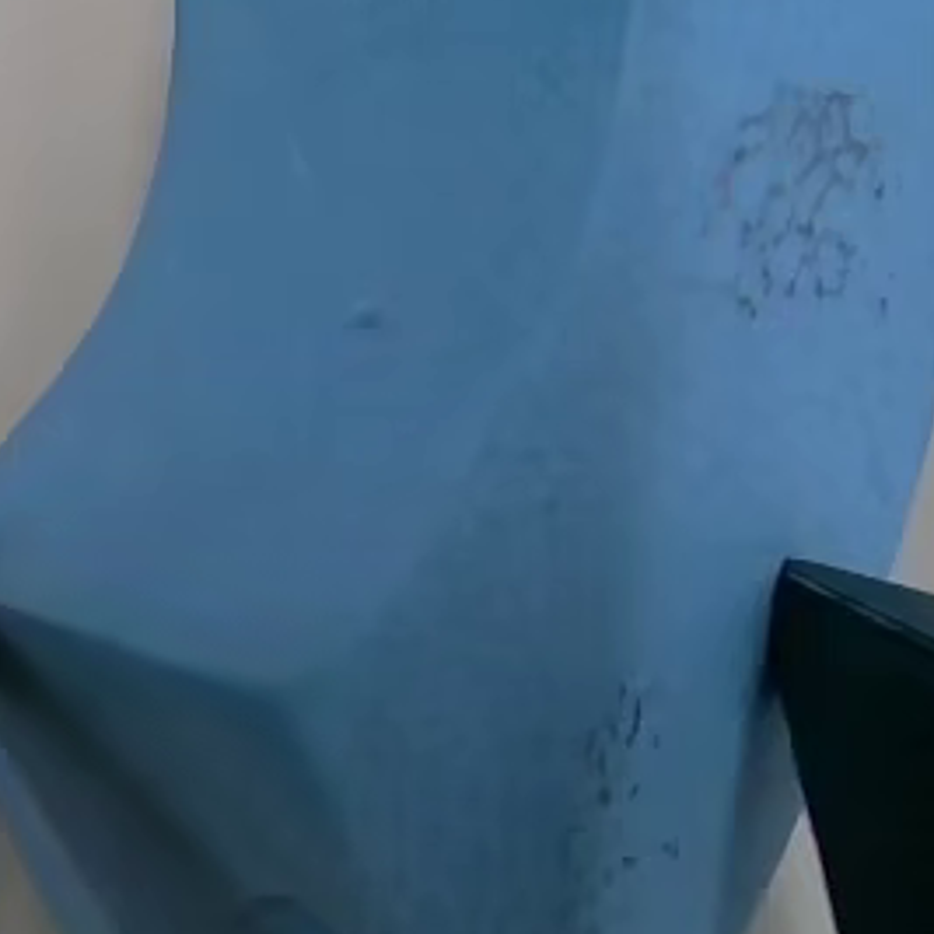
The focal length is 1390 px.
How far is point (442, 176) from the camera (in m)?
0.085
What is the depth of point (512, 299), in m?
0.081
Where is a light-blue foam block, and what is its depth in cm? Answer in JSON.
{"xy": [533, 306], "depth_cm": 8.0}
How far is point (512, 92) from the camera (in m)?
0.084
